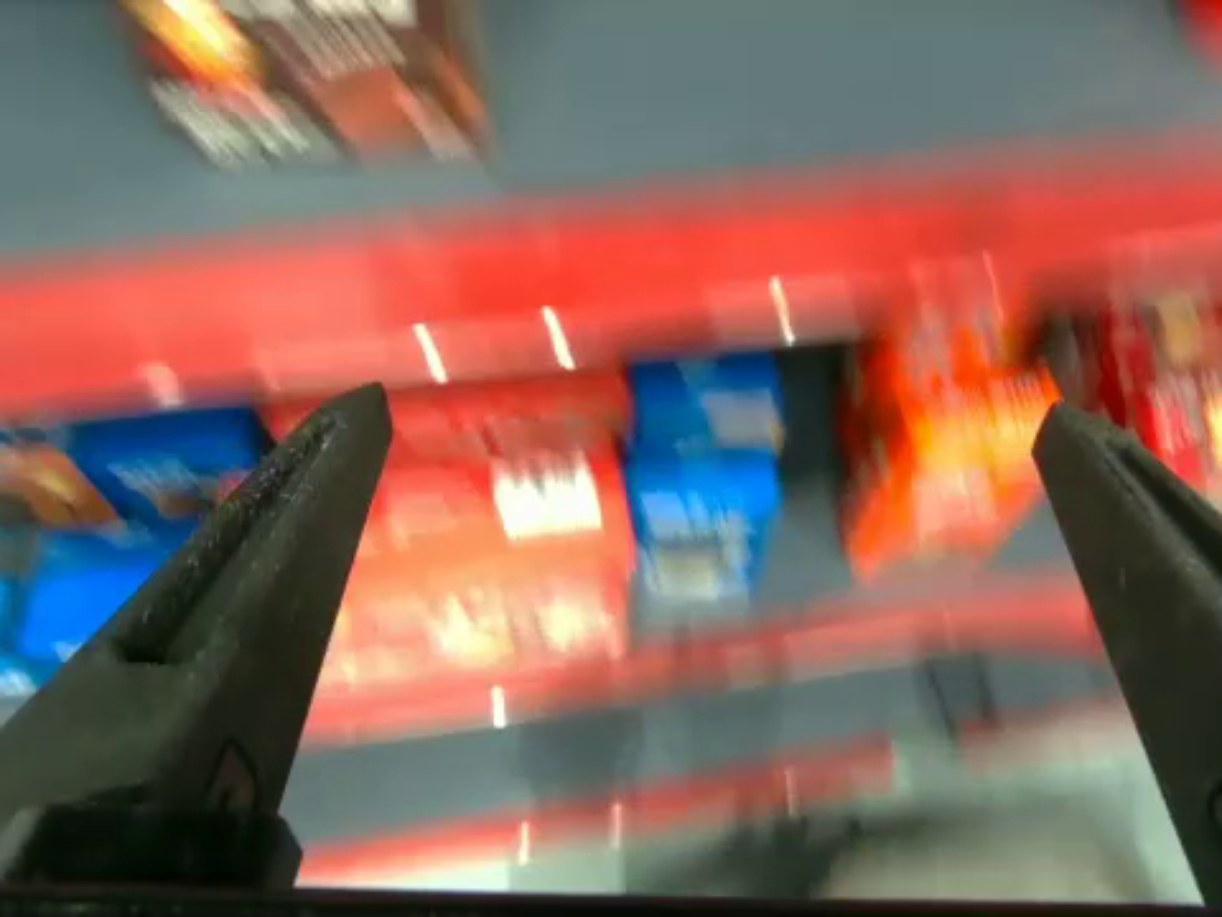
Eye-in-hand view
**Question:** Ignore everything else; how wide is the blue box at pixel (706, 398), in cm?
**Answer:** 6.3 centimeters

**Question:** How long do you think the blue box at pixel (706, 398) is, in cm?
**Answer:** 9.5 centimeters

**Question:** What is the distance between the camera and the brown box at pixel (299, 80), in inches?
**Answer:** 8.9 inches

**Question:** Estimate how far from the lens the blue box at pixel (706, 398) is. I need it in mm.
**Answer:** 557 millimeters

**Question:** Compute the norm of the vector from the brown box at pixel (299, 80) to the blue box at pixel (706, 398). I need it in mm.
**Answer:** 362 millimeters

